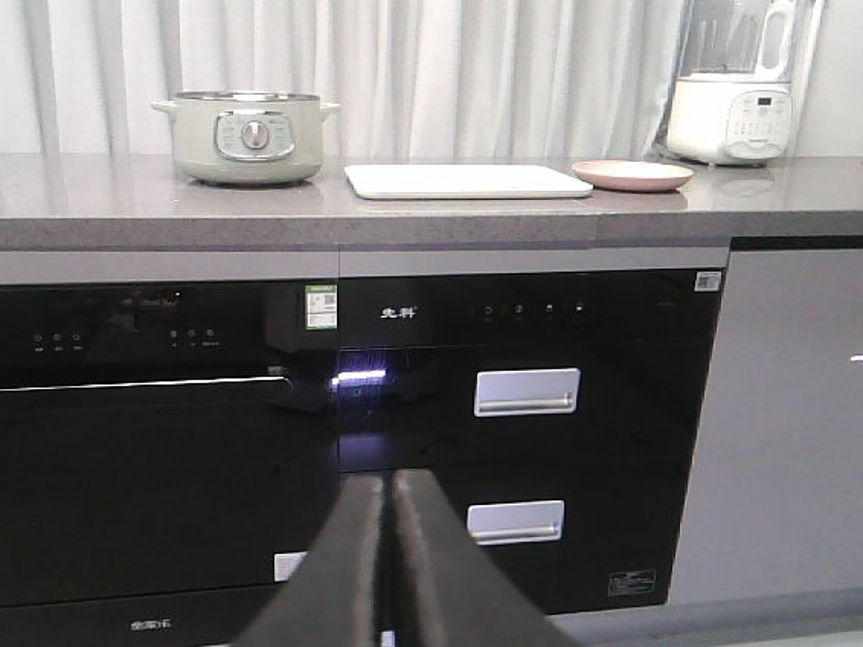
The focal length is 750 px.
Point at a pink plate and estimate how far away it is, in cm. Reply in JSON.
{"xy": [638, 176], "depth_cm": 132.9}
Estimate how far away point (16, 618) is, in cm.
114.2
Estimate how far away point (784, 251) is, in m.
1.135
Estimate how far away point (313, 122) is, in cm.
119.3
